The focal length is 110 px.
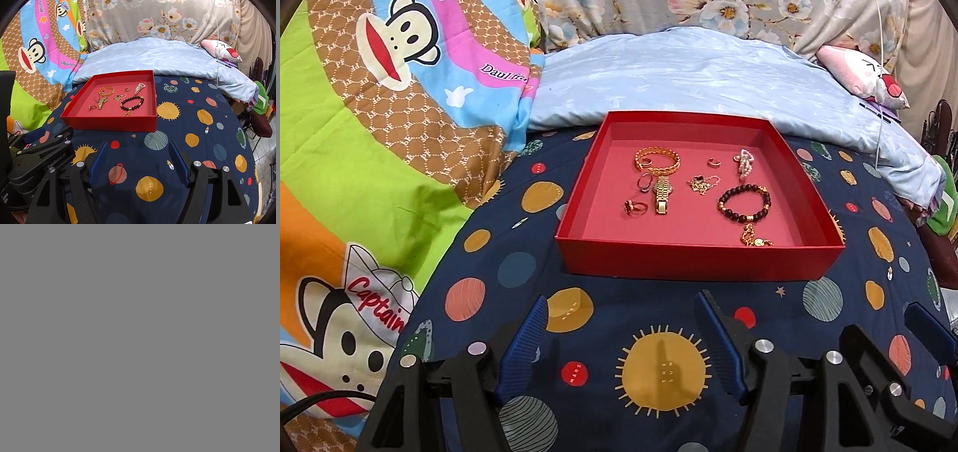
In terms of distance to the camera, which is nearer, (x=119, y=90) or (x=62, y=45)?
(x=119, y=90)

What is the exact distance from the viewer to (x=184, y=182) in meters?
0.06

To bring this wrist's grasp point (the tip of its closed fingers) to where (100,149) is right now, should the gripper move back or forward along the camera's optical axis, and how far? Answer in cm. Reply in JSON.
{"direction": "back", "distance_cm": 3.6}

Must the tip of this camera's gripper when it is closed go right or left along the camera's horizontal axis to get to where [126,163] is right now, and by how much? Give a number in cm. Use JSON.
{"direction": "left", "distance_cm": 2.4}

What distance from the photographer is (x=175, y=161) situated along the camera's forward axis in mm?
91

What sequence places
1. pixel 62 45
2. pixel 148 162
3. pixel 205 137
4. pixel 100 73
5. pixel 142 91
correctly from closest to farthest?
1. pixel 148 162
2. pixel 205 137
3. pixel 142 91
4. pixel 100 73
5. pixel 62 45

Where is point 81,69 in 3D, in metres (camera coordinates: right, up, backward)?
(-0.323, 0.261, -0.502)

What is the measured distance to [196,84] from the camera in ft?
1.24

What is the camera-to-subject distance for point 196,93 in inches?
13.21

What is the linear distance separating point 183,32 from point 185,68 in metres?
0.81

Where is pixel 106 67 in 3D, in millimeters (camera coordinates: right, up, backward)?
(-160, 242, -476)

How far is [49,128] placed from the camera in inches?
10.32

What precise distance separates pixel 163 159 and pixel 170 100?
0.18m

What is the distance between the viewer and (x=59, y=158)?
7.6 centimetres

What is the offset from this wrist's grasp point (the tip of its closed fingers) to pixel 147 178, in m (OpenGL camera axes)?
(0.014, -0.074, -0.035)

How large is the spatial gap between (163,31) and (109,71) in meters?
0.89

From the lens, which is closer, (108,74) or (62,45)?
(108,74)

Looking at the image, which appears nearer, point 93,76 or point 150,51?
point 93,76

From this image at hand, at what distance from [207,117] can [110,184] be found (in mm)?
283

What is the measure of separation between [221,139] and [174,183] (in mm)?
159

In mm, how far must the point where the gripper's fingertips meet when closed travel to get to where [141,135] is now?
101

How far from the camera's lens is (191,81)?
1.299 ft

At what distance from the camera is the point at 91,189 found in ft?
0.48

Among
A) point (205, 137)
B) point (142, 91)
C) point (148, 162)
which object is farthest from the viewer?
point (142, 91)

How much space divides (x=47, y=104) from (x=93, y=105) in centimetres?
22.8

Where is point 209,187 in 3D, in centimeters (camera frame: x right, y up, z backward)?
(12.9, -13.2, -13.0)

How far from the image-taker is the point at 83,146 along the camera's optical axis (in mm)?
217
